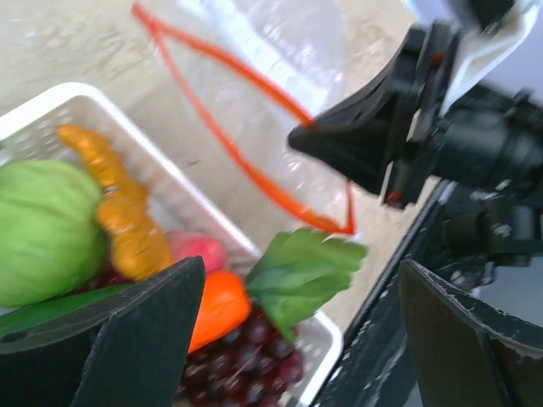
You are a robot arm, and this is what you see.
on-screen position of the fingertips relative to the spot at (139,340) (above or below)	above
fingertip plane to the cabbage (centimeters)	4
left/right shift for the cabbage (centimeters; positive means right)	-16
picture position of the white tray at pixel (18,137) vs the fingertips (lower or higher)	higher
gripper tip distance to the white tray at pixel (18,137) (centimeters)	21
